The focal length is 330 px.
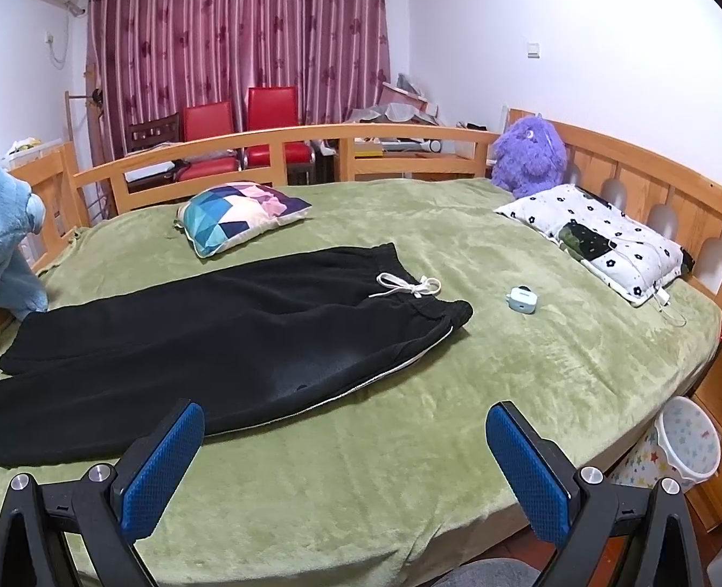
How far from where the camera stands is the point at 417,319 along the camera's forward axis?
0.547 metres

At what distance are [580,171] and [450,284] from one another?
0.988 meters

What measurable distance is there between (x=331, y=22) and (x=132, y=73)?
5.121ft

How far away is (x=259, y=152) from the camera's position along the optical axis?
183.9 centimetres

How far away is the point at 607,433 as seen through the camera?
0.367 metres

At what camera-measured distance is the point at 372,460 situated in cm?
35.6

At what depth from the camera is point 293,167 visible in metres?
1.896

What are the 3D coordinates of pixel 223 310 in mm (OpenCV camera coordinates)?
(-259, 31, 593)

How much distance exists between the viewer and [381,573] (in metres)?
0.285

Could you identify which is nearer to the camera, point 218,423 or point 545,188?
point 218,423

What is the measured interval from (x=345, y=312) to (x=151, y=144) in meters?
2.352

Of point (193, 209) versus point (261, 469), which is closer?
point (261, 469)

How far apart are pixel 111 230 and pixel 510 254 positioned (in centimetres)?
133.4

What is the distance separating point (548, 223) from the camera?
98.1 centimetres

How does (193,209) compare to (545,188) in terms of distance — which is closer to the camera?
(193,209)

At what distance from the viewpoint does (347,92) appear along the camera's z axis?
2.316 metres

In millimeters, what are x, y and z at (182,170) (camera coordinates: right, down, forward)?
(-1076, -769, 1728)

